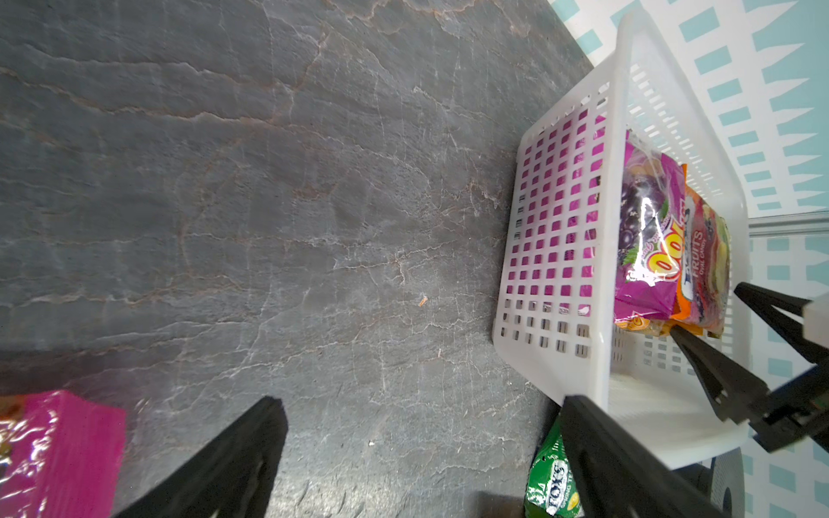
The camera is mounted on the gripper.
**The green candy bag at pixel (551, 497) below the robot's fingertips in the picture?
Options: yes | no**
yes

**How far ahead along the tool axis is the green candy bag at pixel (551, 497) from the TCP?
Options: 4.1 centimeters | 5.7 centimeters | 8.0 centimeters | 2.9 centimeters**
8.0 centimeters

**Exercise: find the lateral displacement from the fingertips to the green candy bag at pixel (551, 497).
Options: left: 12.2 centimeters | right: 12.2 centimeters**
right: 12.2 centimeters

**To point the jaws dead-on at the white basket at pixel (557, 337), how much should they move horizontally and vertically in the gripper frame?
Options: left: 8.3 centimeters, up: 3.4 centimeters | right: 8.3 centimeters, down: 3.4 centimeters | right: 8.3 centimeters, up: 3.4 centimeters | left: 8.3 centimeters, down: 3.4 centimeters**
right: 8.3 centimeters, down: 3.4 centimeters

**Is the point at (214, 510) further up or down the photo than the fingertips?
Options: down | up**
down

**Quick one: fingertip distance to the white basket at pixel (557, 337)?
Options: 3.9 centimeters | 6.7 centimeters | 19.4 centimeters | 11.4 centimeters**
11.4 centimeters

